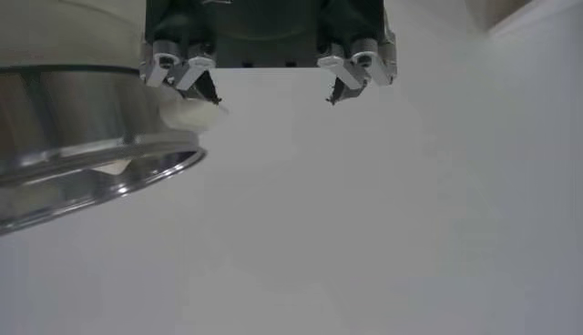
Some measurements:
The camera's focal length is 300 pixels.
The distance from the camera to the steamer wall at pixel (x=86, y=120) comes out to 222 mm.
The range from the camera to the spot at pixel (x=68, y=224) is 641 mm.
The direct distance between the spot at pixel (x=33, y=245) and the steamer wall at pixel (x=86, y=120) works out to 614 mm.
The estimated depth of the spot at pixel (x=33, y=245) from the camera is 639 mm.
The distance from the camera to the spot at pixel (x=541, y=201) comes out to 623 mm.
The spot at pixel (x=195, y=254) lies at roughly 636 mm from the camera.
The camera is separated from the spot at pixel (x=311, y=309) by 624 mm.
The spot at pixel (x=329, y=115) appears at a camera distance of 649 mm.
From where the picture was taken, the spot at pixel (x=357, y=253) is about 629 mm away.
